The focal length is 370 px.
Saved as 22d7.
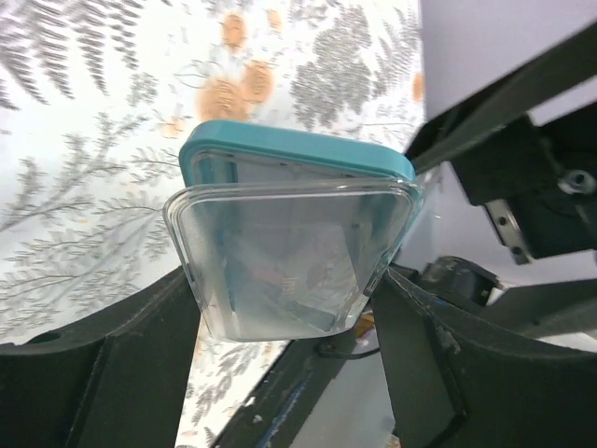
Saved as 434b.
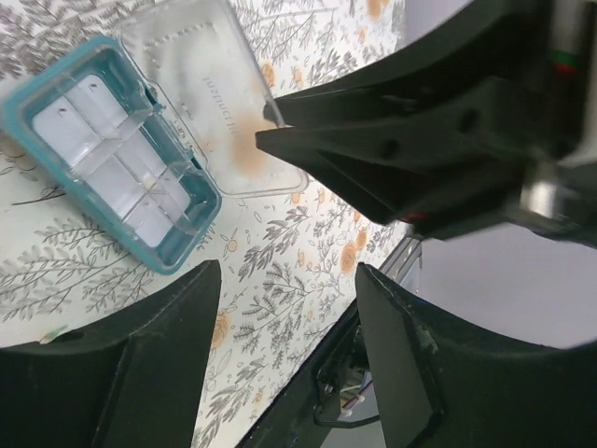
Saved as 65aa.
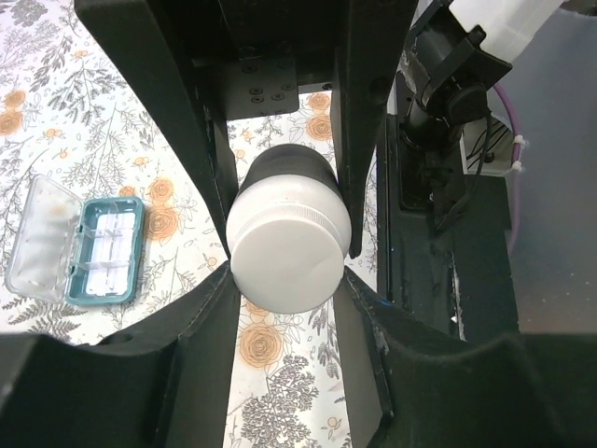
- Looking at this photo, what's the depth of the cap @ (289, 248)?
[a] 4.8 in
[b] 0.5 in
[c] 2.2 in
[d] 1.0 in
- a
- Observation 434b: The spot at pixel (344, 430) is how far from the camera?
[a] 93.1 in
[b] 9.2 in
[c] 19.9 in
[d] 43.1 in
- c
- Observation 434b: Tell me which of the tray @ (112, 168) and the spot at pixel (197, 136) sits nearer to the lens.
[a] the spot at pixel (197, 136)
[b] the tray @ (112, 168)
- b
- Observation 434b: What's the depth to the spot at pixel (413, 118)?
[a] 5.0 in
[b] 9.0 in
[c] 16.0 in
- a
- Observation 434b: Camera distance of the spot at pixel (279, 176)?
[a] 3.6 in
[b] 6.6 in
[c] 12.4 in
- c
